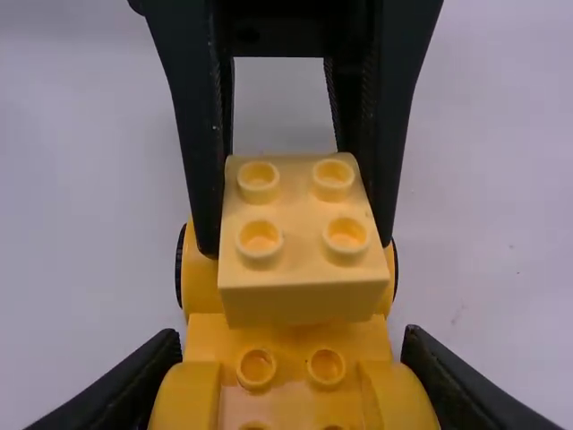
> Toward which side of the frame must the black wheel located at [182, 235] be moved to get to the block located at [303, 262]? Say left or right.
right
> Looking at the gripper camera image, is the block located at [303, 262] narrower than 10 millimeters? Answer yes or no.
no
